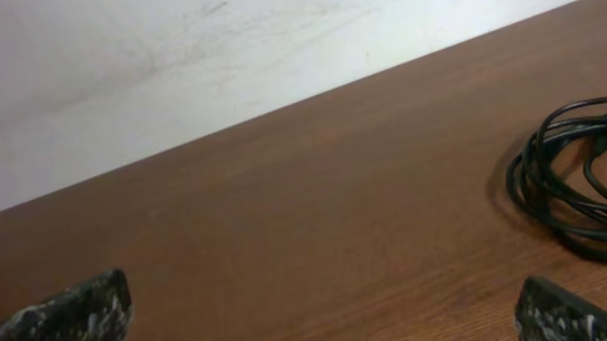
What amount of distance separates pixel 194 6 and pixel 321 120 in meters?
0.229

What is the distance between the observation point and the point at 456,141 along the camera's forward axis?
1.352ft

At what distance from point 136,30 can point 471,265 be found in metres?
0.509

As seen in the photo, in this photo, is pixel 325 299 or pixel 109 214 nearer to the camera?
pixel 325 299

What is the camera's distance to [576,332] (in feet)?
0.243

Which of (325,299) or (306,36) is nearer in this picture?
(325,299)

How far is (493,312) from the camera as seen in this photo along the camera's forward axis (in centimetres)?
25.6

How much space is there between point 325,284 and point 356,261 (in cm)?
3.1

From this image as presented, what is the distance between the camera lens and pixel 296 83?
619mm

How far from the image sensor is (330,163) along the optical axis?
1.522 ft

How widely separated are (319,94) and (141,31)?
265mm

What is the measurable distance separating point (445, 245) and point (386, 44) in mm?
379

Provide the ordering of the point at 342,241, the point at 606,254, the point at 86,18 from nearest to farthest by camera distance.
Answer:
the point at 606,254 < the point at 342,241 < the point at 86,18

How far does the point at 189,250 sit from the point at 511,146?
1.107ft

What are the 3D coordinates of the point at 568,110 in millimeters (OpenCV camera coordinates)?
(261, -59, 377)

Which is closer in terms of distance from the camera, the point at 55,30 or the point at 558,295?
the point at 558,295

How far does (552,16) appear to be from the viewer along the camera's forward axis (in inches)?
22.31

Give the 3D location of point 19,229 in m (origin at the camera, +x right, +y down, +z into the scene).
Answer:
(-0.406, 0.083, 0.612)

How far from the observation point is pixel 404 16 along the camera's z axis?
577mm

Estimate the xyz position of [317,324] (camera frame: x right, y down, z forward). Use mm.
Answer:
(11, 112, 300)

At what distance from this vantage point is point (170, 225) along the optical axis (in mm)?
478

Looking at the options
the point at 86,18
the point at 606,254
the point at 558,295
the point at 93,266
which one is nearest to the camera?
the point at 558,295

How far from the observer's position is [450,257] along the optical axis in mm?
302
